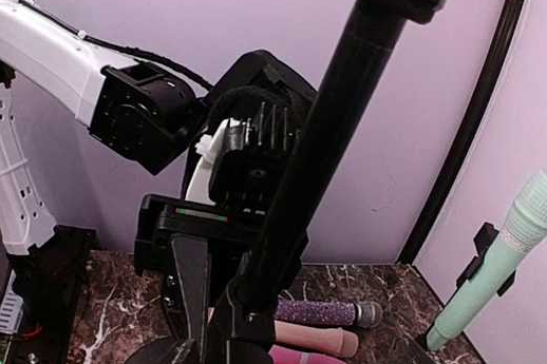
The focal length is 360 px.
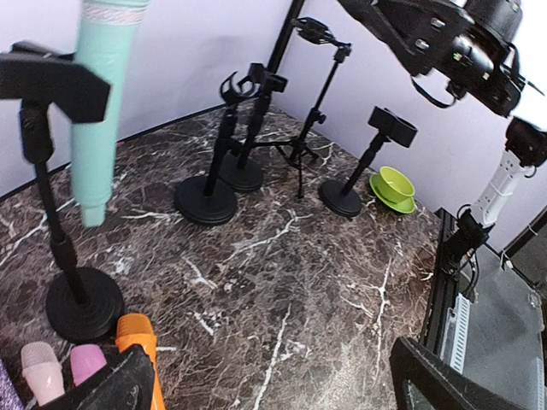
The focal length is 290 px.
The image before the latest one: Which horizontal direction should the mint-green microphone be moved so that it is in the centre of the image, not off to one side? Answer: left
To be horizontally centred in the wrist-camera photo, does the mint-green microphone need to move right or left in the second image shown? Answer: right
